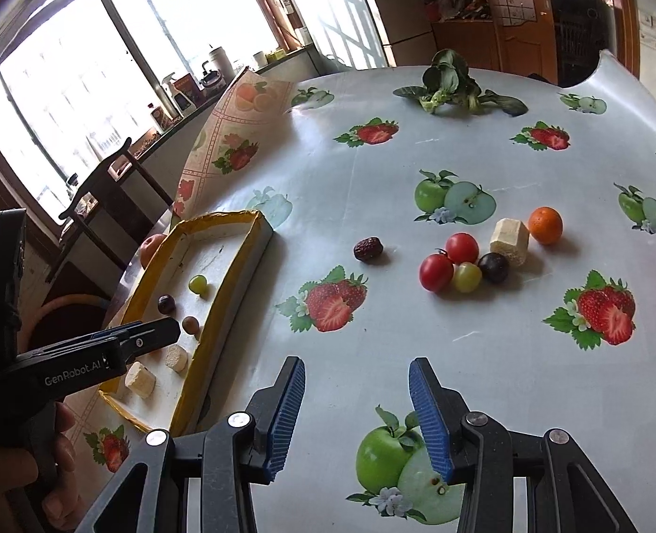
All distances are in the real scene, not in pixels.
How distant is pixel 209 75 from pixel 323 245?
145.6cm

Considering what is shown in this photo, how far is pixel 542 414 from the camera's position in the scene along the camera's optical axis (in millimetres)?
136

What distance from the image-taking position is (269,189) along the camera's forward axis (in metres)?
0.426

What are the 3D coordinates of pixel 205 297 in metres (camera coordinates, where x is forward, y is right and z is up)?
(0.359, -0.163, -0.039)

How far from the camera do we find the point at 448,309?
22.4cm

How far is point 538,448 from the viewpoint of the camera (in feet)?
0.169

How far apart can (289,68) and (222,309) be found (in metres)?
1.702

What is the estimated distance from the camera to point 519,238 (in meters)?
0.205

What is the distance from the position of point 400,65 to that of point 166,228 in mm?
1390

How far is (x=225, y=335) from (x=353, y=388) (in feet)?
0.506

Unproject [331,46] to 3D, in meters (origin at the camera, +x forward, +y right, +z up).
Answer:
(1.376, -0.016, 1.324)

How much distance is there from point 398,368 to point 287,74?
178.7cm

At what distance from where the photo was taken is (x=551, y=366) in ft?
0.503

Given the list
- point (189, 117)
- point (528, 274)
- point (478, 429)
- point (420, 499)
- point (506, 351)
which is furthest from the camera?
point (189, 117)

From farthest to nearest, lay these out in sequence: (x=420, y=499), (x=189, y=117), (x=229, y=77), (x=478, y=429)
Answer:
(x=229, y=77) > (x=189, y=117) > (x=420, y=499) > (x=478, y=429)

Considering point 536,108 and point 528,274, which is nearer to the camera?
point 528,274

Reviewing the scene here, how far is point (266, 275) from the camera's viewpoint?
33.8 centimetres

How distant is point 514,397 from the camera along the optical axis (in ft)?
0.507

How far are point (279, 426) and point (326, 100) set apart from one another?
54.4 centimetres

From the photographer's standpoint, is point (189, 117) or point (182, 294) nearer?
point (182, 294)

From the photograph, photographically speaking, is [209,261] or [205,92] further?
[205,92]

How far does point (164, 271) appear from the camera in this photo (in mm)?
410

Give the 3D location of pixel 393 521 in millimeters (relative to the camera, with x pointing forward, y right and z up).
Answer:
(130, 38, -165)
